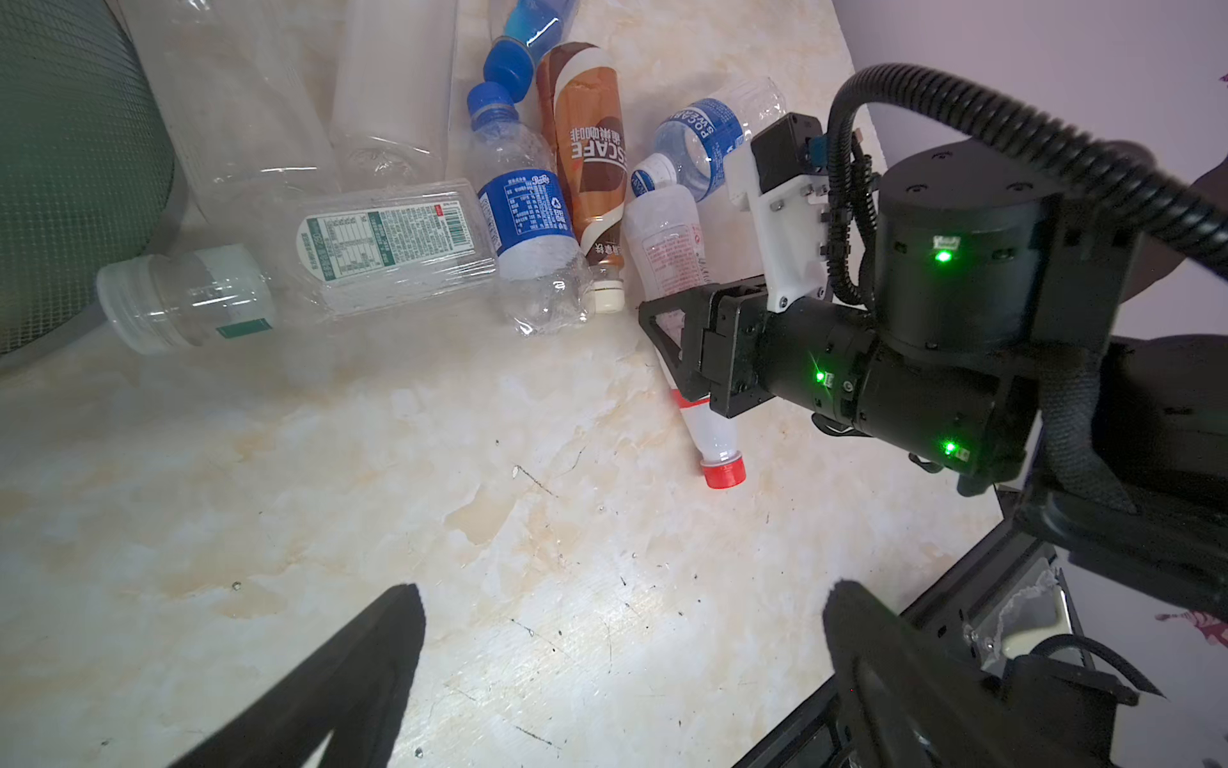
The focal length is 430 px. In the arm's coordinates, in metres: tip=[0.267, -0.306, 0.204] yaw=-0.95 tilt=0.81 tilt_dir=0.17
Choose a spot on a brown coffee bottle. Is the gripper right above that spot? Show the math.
Brown coffee bottle: pixel (589, 152)
Spot straight below the gripper: (486, 529)
Gap right in the image: about 0.041 m
Gap up in the image: about 0.221 m
Image right, in the arm's axes = (cos(yaw), sin(yaw)) = (cos(-0.95), sin(-0.95)) = (0.582, -0.813)
Image up, in the arm's axes = (-sin(yaw), cos(yaw)) = (0.813, 0.582)
Move = gap right * image right + gap up * image up = 0.041 * (0.582, -0.813) + 0.221 * (0.813, 0.582) = (0.204, 0.095) m
New position = tip + move = (0.267, -0.306) + (0.204, 0.095) = (0.471, -0.211) m
Distance to move = sqrt(0.204^2 + 0.095^2) = 0.225 m
Lined up (within 0.02 m)? 0.225 >= 0.02, so no
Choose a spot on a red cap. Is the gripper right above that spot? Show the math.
Red cap: pixel (724, 474)
Spot straight below the gripper: (486, 529)
Gap right in the image: about 0.168 m
Gap up in the image: about 0.031 m
Image right, in the arm's axes = (cos(yaw), sin(yaw)) = (cos(-0.95), sin(-0.95)) = (0.582, -0.813)
Image up, in the arm's axes = (-sin(yaw), cos(yaw)) = (0.813, 0.582)
Move = gap right * image right + gap up * image up = 0.168 * (0.582, -0.813) + 0.031 * (0.813, 0.582) = (0.123, -0.119) m
New position = tip + move = (0.267, -0.306) + (0.123, -0.119) = (0.390, -0.425) m
Distance to move = sqrt(0.123^2 + (-0.119)^2) = 0.171 m
Lined up (within 0.02 m)? 0.171 >= 0.02, so no
